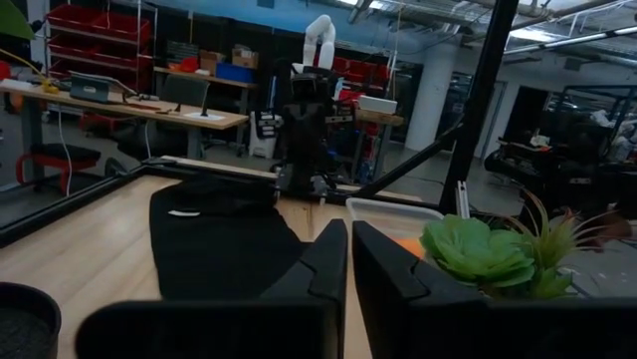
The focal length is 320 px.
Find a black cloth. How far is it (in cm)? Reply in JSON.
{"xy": [226, 249], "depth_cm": 48.0}
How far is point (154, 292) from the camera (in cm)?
37.1
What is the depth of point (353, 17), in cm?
455.0
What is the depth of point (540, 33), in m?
4.238
